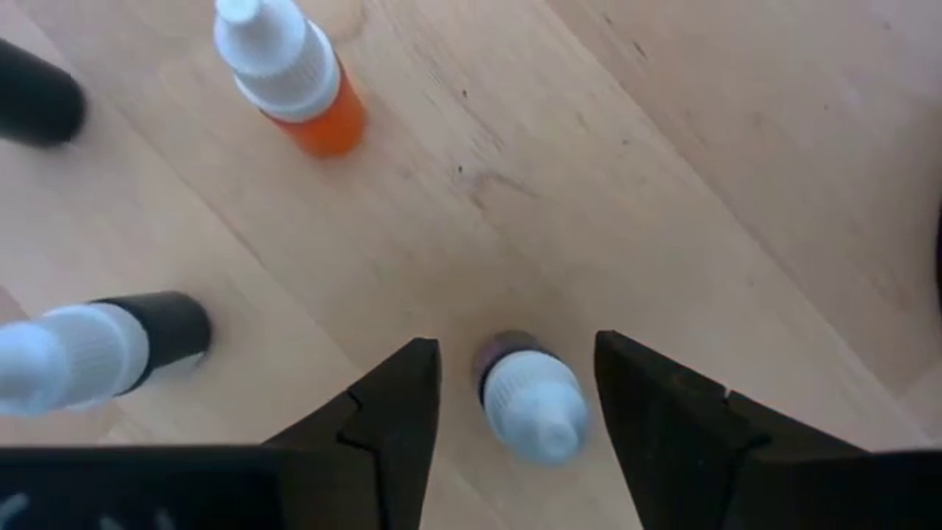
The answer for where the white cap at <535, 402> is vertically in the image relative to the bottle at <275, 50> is down.
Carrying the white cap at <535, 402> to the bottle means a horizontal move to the left in the frame.
